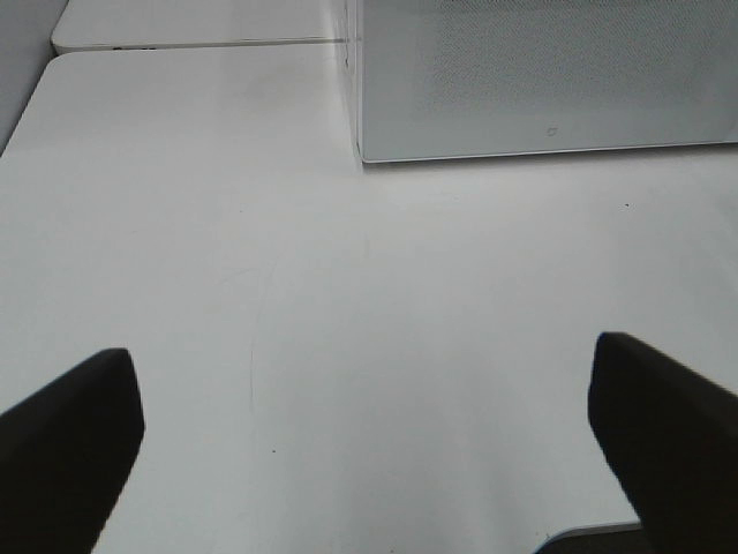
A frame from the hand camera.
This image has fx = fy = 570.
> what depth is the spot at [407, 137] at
51.0 cm.
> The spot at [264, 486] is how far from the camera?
35.1 cm, roughly.
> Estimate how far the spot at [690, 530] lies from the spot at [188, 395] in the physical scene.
35.1 cm
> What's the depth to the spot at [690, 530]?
That's 9.1 cm.
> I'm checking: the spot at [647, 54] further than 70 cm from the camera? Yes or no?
no
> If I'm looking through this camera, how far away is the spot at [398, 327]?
The camera is 42.6 cm from the spot at [398, 327].
